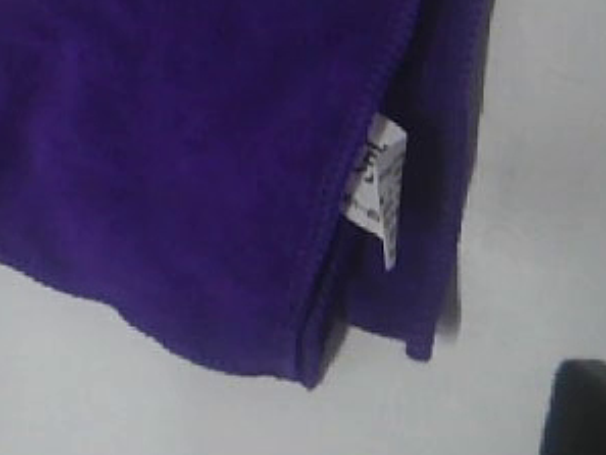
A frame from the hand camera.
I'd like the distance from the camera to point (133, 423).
Looks like 28.3 cm.
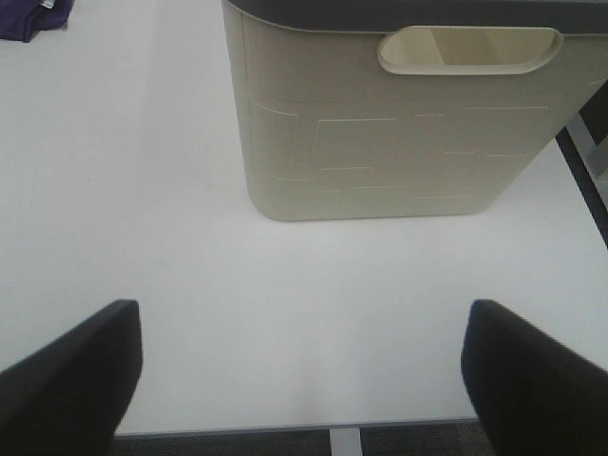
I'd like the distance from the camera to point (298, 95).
Looks like 26.2 cm.
